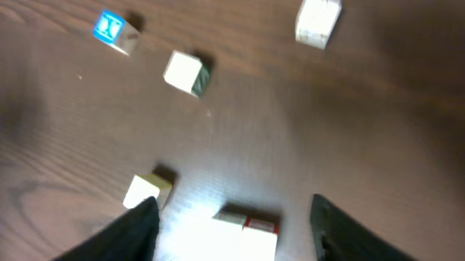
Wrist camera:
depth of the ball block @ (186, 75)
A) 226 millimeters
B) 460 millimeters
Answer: A
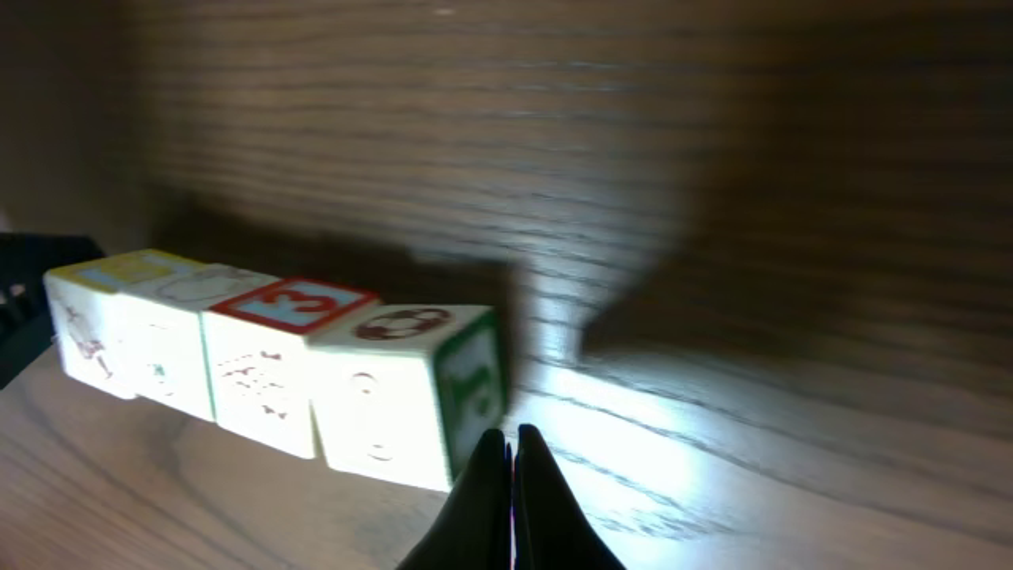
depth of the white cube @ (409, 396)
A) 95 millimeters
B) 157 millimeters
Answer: A
